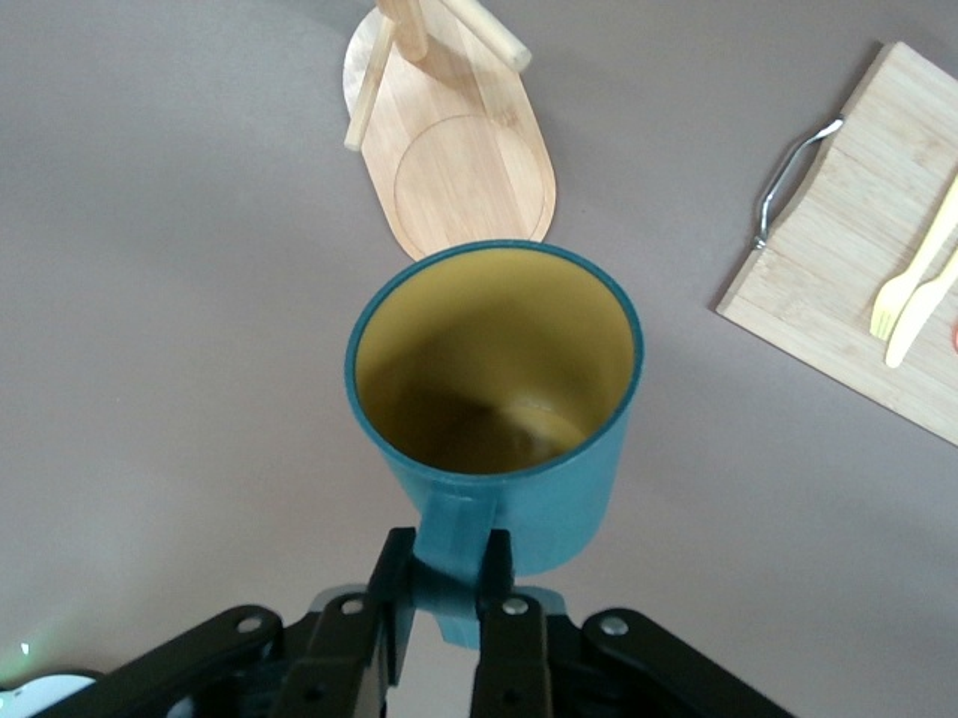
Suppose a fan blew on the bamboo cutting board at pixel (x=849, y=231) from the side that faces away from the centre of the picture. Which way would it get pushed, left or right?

left

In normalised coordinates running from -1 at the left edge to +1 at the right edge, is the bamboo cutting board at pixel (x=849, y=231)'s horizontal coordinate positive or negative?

positive

